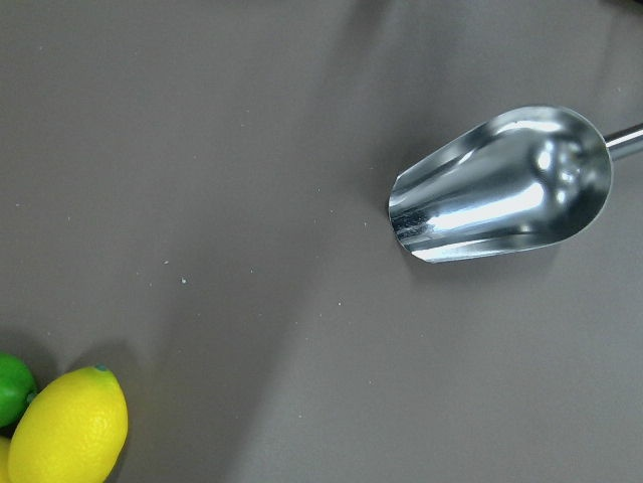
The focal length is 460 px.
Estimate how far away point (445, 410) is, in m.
0.34
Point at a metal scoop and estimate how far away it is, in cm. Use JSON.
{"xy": [520, 181], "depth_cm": 32.7}
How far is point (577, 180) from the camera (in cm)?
32.2
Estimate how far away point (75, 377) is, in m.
0.31
